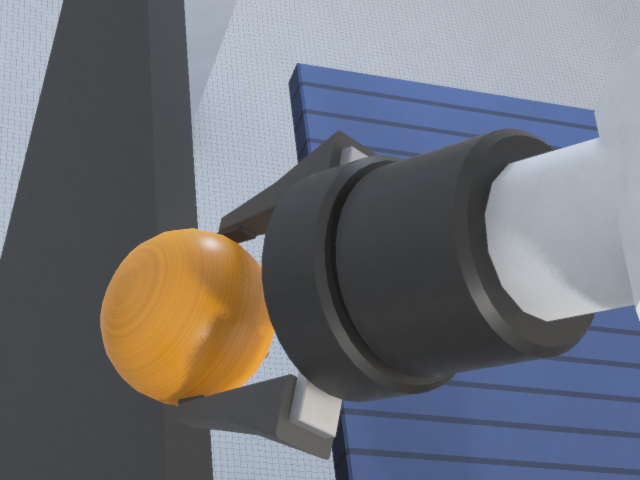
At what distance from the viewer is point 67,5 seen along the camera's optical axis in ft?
3.631

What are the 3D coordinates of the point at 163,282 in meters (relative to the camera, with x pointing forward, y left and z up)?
(0.545, 0.059, -0.016)

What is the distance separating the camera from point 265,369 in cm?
194.2

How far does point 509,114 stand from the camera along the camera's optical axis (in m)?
1.246

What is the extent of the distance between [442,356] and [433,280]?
0.032 metres

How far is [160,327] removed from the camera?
0.541 metres

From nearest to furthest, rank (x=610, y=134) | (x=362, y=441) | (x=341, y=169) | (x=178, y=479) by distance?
(x=610, y=134), (x=341, y=169), (x=178, y=479), (x=362, y=441)

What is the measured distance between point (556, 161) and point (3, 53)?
1819 mm

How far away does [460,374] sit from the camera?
41.33 inches

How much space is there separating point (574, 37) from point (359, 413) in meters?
1.740

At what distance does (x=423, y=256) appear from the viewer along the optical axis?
0.442 meters

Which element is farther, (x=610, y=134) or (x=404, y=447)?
(x=404, y=447)

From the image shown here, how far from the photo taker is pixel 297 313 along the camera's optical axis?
0.477m

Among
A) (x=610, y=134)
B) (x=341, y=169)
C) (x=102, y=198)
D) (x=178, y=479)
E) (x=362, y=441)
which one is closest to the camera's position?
(x=610, y=134)

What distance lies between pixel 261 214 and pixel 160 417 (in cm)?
11.1

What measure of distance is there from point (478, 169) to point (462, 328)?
1.93 inches

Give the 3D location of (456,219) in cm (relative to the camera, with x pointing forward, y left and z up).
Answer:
(43.4, -4.1, 0.6)

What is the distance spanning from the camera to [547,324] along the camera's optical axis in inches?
17.77

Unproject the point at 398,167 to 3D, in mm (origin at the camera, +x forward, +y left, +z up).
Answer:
(473, -26, 24)

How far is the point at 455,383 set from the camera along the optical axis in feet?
3.422

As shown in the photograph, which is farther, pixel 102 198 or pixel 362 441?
pixel 362 441

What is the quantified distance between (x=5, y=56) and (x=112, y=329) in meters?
1.666

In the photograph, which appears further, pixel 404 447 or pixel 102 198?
pixel 404 447
